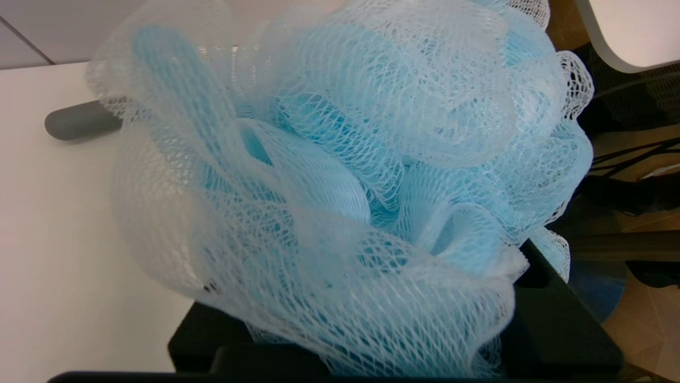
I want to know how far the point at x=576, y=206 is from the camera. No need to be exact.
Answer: 115 cm
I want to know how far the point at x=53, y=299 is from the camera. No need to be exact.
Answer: 26 cm
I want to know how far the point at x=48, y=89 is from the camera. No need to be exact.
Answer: 28 cm
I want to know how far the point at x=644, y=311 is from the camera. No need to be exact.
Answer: 118 cm
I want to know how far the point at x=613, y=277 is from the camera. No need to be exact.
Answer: 115 cm
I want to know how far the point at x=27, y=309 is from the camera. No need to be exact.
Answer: 26 cm
